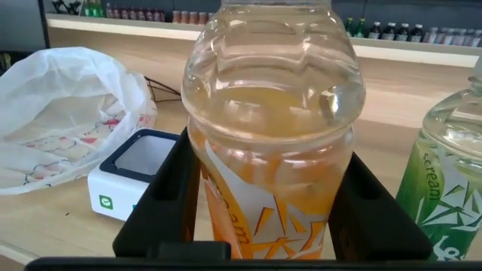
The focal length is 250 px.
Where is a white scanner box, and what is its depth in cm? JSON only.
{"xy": [135, 177], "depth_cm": 28.4}
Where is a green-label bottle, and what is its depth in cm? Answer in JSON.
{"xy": [452, 173], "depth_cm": 15.9}
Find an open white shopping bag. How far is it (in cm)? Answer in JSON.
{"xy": [68, 113], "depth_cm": 53.8}
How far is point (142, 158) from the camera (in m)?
0.316
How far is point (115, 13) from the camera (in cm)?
188.0
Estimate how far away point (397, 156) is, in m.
0.442
